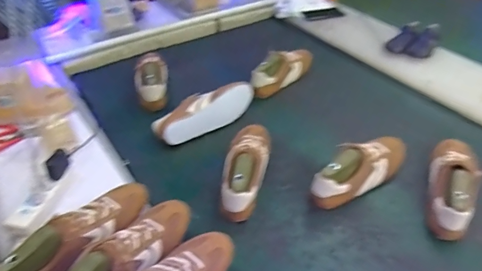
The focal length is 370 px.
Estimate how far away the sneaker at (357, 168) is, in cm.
83.5
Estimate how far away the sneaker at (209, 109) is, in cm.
99.7
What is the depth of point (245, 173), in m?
0.795
